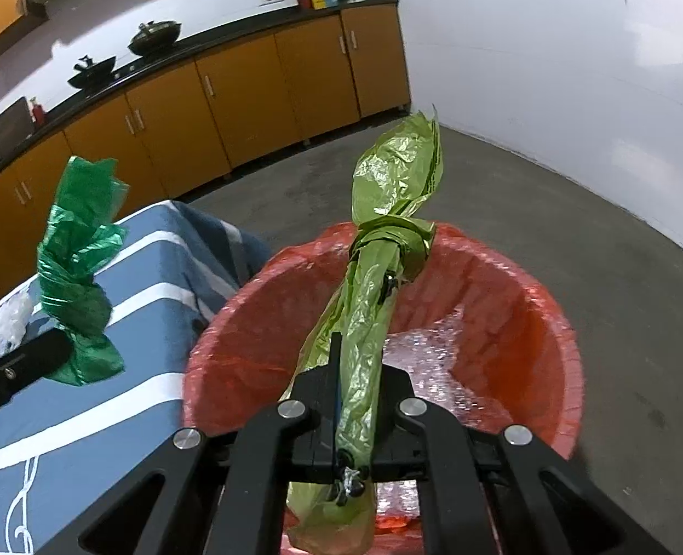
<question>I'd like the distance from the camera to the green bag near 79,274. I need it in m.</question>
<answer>0.127 m</answer>
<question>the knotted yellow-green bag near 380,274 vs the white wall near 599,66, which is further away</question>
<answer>the white wall</answer>
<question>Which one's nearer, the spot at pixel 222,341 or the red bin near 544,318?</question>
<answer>the red bin near 544,318</answer>
